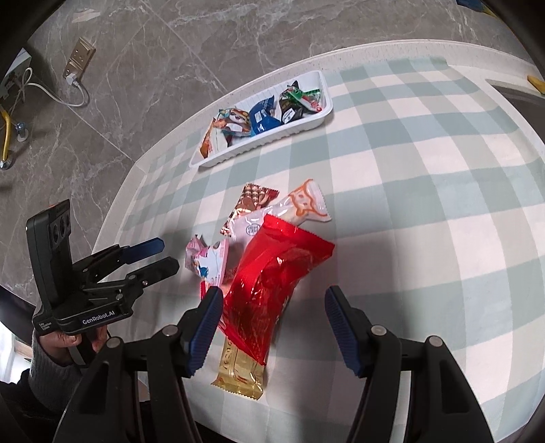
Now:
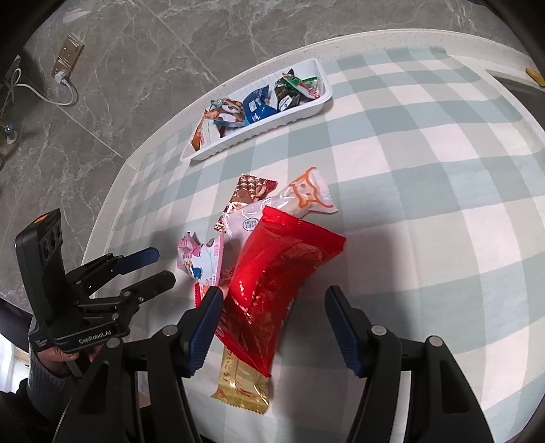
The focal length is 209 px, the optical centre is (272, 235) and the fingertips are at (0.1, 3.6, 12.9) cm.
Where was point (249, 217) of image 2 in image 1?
[252, 223]
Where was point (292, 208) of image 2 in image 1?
[290, 216]
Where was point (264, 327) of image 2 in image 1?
[261, 319]
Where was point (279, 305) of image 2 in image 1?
[275, 301]
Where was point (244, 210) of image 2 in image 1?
[248, 217]
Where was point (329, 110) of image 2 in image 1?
[330, 123]
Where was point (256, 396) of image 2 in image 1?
[252, 383]
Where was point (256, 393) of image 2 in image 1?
[252, 380]
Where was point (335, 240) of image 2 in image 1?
[326, 246]
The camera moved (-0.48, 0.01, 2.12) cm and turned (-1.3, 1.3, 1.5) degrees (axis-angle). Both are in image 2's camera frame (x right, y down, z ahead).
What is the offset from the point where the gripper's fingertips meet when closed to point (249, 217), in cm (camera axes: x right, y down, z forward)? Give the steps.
Match in image 1: (252, 223)
Lens distortion: small
Corrected for the turn = (252, 223) rotated by (1.3, -1.3, -1.5) degrees = (247, 219)
Disparity in x = 247 - 249 = -2 px, too small to triangulate
Depth ≈ 19.5 cm
Right of the camera = (x - centre x) * depth / focal length = (249 - 272) * 19.5 / 209 = -2.1 cm
Down from the camera = (y - centre y) * depth / focal length = (217 - 235) * 19.5 / 209 = -1.7 cm
From the fingertips = (right, down, depth) - fingertips = (-2.1, -1.7, 19.5) - (0.1, 3.6, 12.9) = (-2.2, -5.3, 6.6) cm
Would closing now pinch that exact spot? no
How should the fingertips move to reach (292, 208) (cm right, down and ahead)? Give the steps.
Match in image 1: (290, 216)
Lens distortion: small
Corrected for the turn = (290, 216) rotated by (1.3, -1.3, -1.5) degrees = (285, 211)
Disparity in x = 285 - 292 = -7 px, too small to triangulate
Depth ≈ 17.9 cm
Right of the camera = (x - centre x) * depth / focal length = (292 - 272) * 17.9 / 209 = 1.7 cm
Down from the camera = (y - centre y) * depth / focal length = (208 - 235) * 17.9 / 209 = -2.3 cm
From the fingertips = (right, down, depth) - fingertips = (1.7, -2.3, 17.9) - (0.1, 3.6, 12.9) = (1.6, -5.9, 5.0) cm
Would closing now pinch that exact spot? no
